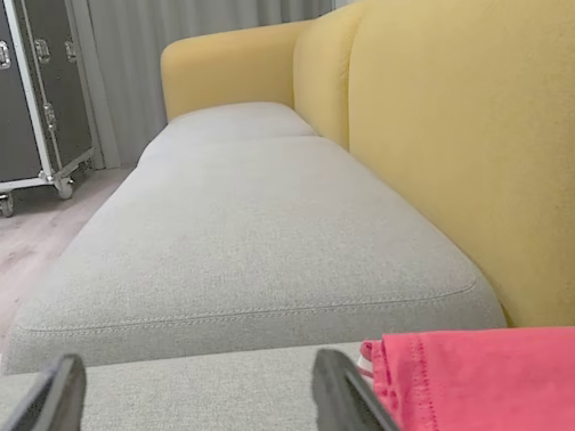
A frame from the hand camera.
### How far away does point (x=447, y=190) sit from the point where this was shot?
33.0 inches

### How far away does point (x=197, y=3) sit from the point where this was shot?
137.0 inches

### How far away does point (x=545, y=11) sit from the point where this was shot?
24.1 inches

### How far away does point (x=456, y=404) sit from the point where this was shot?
9.7 inches

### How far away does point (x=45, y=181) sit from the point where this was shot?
98.8 inches

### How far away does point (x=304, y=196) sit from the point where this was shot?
35.7 inches

